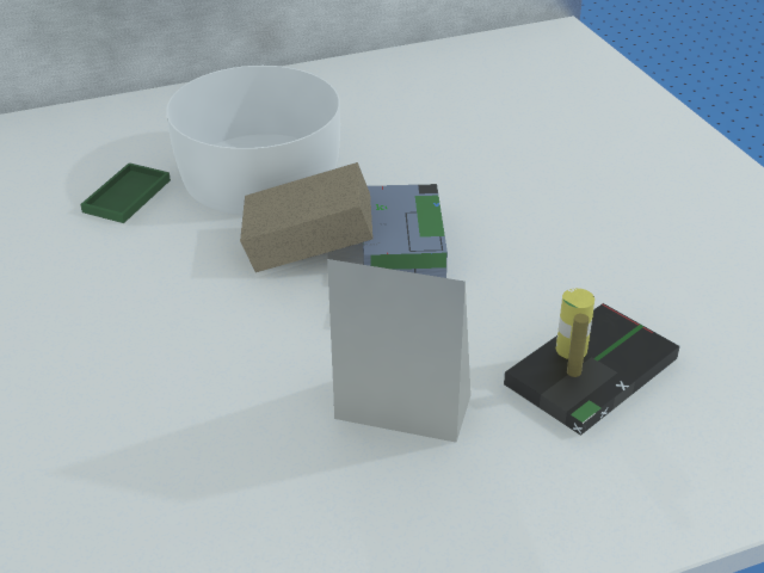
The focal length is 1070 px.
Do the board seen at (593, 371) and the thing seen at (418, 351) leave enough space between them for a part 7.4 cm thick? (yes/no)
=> No
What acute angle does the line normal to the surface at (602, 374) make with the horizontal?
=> 90 deg
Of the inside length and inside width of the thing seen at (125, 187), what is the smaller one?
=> 5.0 cm
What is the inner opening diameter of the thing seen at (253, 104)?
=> 19.7 cm
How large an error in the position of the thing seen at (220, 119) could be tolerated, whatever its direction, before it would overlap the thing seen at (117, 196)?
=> 1.3 cm
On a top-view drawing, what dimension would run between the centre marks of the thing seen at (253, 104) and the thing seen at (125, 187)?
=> 15.9 cm
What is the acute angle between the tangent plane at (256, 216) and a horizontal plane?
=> 17 deg
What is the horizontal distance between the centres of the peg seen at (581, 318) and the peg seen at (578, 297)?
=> 3.2 cm
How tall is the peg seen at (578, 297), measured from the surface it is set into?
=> 6.2 cm
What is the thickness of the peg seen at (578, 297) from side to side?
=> 3.0 cm
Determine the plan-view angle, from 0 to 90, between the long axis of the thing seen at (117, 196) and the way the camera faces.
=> 23 deg
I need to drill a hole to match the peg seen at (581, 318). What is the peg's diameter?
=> 1.3 cm
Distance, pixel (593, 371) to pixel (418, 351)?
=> 19.5 cm
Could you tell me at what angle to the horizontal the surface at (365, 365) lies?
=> 90 deg
